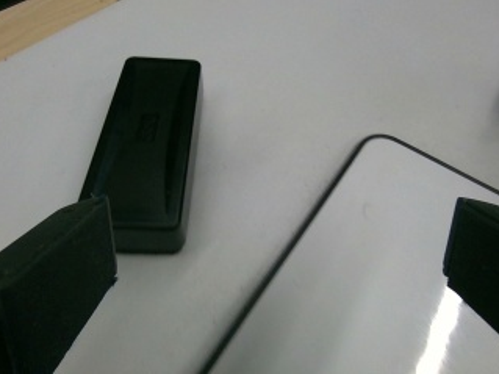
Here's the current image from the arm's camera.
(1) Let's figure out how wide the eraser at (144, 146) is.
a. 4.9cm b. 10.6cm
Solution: a
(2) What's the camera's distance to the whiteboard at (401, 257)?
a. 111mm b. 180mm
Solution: b
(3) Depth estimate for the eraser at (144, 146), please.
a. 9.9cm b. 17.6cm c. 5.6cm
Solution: b
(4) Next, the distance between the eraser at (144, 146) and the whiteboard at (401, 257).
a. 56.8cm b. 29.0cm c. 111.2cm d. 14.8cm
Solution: d
